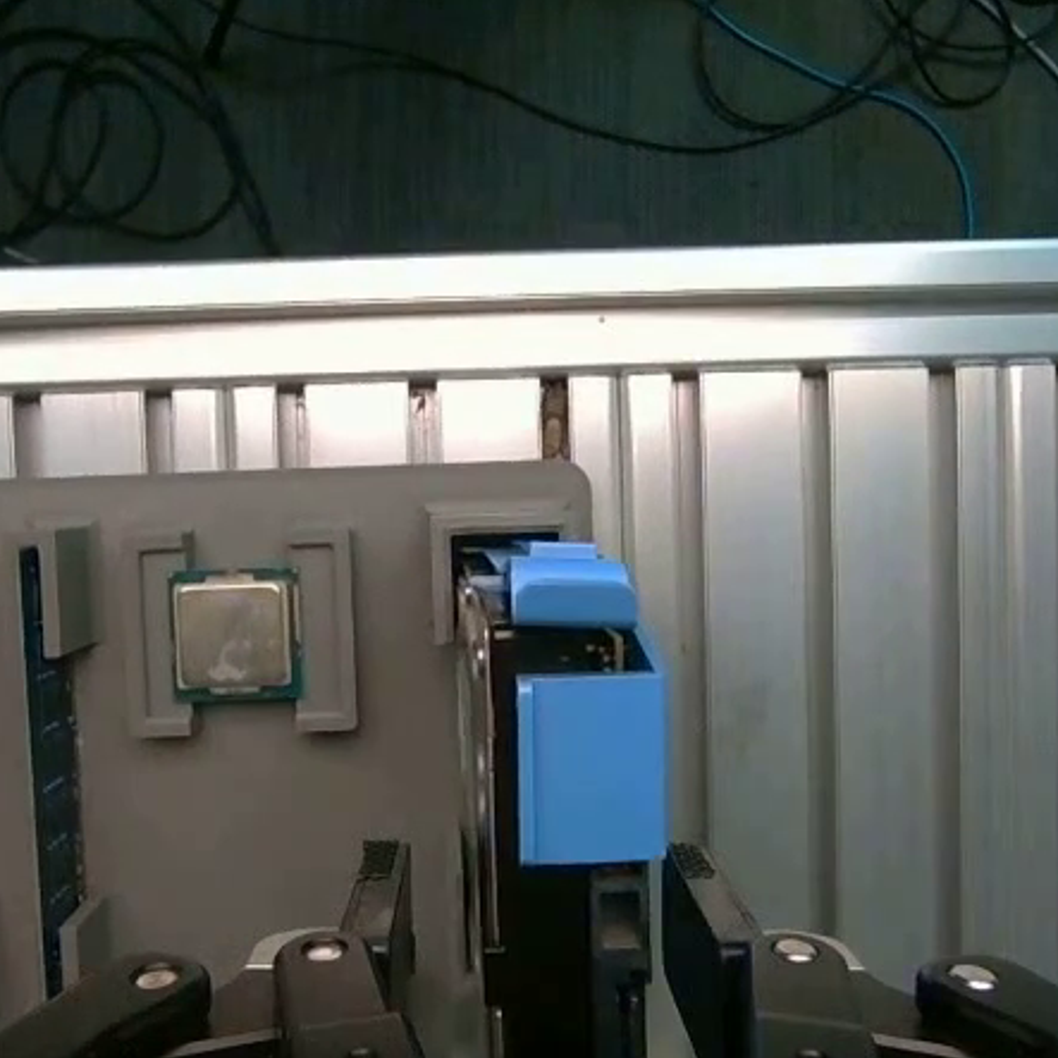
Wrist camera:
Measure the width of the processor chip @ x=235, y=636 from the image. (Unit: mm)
36 mm
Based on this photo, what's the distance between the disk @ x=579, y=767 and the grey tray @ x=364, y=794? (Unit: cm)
16.7 cm
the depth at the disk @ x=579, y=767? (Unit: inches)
5.1 in
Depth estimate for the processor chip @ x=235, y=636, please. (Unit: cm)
26.6 cm
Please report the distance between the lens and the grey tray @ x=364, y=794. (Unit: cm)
28.1 cm
